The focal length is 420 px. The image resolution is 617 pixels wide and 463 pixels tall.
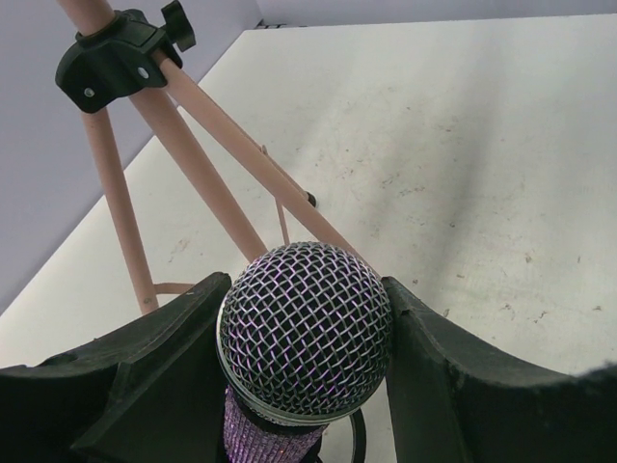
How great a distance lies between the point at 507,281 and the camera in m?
0.384

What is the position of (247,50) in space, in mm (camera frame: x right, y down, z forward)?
(-117, -348, 809)

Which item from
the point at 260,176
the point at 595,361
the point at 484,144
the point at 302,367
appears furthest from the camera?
the point at 484,144

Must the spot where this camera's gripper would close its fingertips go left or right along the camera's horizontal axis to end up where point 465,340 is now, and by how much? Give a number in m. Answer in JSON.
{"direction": "right", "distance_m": 0.034}

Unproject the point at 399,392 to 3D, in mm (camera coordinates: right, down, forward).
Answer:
(24, 42, 106)

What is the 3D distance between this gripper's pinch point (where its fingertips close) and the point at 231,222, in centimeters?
17.1

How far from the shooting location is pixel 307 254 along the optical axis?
11.5 cm

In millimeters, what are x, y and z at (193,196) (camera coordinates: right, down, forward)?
(-162, -49, 593)

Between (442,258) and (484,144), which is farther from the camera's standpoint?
(484,144)

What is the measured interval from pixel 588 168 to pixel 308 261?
17.44 inches

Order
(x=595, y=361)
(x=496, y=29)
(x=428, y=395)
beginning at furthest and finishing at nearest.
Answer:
1. (x=496, y=29)
2. (x=595, y=361)
3. (x=428, y=395)

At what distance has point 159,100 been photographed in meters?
0.230

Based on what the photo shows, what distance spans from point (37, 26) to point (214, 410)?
619mm

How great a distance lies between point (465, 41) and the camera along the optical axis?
627 mm

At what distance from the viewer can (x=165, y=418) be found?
0.084m

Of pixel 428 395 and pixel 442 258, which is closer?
pixel 428 395

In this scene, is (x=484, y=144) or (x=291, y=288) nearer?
(x=291, y=288)

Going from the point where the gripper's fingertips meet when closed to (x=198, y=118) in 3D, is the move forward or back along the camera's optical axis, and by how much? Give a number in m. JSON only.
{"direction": "forward", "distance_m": 0.073}

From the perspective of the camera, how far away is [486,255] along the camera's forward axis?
407 mm

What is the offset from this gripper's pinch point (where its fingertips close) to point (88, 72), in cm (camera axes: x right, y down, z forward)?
(-10.6, -9.6, 5.5)

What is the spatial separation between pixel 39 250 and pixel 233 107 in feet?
1.190

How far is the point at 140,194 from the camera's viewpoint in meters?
0.632

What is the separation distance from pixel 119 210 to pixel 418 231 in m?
0.302

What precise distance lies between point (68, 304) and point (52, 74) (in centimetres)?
30.8

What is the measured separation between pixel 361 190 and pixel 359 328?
414mm

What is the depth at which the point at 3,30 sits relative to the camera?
514mm

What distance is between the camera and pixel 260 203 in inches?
21.43
